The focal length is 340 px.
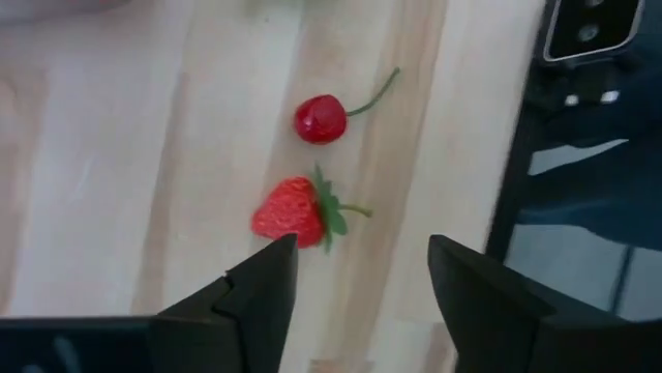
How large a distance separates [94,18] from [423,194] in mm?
172

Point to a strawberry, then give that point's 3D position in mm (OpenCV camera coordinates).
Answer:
(293, 211), at (-17, 9, 139)

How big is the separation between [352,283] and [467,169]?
0.310 ft

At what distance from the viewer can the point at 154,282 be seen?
151mm

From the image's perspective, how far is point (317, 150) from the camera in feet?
0.548

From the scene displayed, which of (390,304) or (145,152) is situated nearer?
(145,152)

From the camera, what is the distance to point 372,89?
0.172 m

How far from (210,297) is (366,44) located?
146 millimetres

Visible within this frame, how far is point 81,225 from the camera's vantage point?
139 millimetres

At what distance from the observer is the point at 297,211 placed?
5.45 inches

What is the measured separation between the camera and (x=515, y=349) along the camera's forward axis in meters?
0.064

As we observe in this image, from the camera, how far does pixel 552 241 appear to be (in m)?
0.250

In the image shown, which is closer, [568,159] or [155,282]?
[155,282]

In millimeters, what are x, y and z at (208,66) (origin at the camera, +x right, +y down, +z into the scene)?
(-55, -54, 147)

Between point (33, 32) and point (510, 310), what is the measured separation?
181mm

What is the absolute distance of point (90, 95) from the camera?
0.134 meters

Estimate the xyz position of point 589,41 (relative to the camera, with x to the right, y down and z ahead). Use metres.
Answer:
(0.131, -0.076, 0.170)

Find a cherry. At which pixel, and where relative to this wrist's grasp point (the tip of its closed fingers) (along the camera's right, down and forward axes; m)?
(318, 118), offset (-0.017, -0.050, 0.036)

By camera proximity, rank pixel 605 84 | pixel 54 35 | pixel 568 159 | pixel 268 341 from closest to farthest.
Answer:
pixel 268 341
pixel 54 35
pixel 605 84
pixel 568 159
